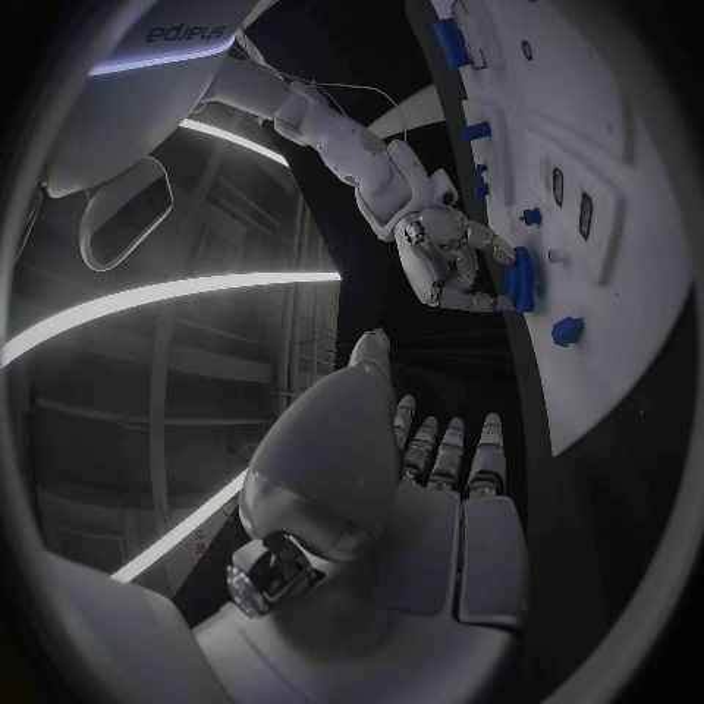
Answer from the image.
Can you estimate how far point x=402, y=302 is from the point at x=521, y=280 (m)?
The estimated distance from point x=402, y=302 to the point at x=521, y=280 is 1.13 m.
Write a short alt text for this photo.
Robot hand reaching toward a ridged blue part
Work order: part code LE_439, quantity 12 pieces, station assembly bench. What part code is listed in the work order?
The part code listed is LE_439.
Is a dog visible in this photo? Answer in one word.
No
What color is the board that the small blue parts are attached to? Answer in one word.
White
